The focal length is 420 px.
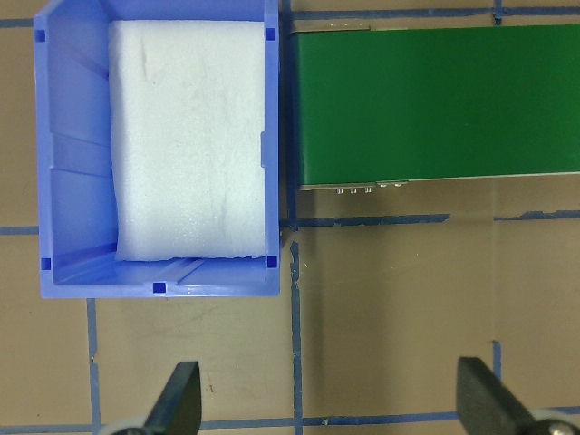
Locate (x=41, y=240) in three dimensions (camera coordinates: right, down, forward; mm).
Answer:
(-211, 18, 353)

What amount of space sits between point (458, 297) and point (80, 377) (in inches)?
18.00

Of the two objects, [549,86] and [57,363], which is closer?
[549,86]

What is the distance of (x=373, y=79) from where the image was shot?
416mm

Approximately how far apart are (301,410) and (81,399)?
0.857 feet

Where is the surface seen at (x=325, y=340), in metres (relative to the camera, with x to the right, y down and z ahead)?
(0.039, 0.144, 0.499)

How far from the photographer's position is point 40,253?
352 millimetres

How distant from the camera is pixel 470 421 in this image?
13.4cm

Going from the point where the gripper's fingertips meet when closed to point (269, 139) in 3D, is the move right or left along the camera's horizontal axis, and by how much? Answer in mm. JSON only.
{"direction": "left", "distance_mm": 32}

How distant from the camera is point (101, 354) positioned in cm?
49.5

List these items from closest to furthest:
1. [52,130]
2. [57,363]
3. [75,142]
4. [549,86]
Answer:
1. [52,130]
2. [75,142]
3. [549,86]
4. [57,363]

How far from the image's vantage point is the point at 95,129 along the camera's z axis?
16.78 inches

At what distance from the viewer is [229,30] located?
451mm

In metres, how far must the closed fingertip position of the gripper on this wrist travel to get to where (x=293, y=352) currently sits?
0.35

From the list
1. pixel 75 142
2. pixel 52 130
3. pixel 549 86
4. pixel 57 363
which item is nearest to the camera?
pixel 52 130

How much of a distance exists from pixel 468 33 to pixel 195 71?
0.924 feet

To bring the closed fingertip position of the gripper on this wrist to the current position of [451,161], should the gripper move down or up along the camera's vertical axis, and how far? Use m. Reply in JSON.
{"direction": "up", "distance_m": 0.115}

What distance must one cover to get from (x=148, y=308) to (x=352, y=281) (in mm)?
243

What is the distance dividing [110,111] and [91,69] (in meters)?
0.05

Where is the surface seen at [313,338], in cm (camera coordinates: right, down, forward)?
(2.4, 14.2, 49.8)

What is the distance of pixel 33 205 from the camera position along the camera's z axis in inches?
19.14

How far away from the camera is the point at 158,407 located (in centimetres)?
11.6

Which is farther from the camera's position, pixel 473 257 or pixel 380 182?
pixel 473 257

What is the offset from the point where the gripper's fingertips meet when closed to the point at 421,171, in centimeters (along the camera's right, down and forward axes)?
(11.6, -10.5, 25.8)

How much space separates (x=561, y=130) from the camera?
1.383 ft

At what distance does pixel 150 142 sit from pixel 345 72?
21.7 cm
